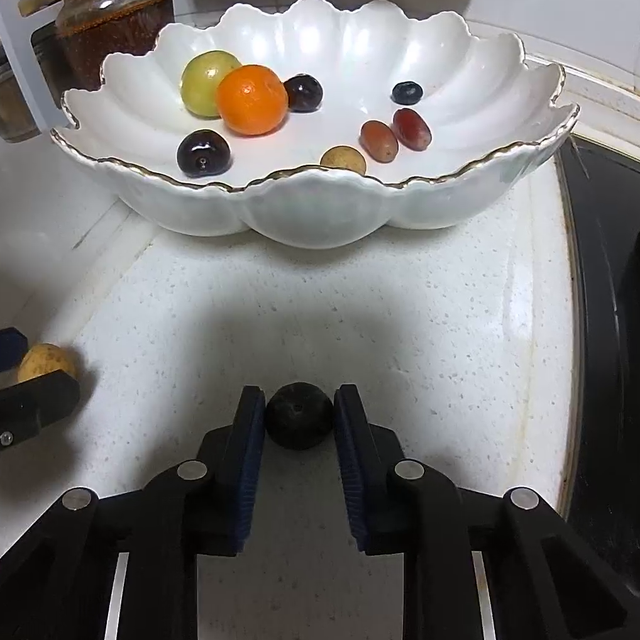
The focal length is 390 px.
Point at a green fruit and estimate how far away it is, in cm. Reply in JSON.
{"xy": [207, 82], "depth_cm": 22.7}
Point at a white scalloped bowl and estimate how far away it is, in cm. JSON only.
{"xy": [469, 48], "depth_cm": 22.1}
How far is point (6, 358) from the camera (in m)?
0.132
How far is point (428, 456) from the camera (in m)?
0.116
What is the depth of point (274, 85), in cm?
20.8
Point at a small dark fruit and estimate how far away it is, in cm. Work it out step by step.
Position in the image: (298, 415)
Endpoints: (299, 381), (299, 450)
Apparent size = 450 − 381 = 69 px
True size ≈ 2.2 cm
Distance = focal length × true size ÷ apparent size = 390 × 2.2 ÷ 69 = 12.4 cm
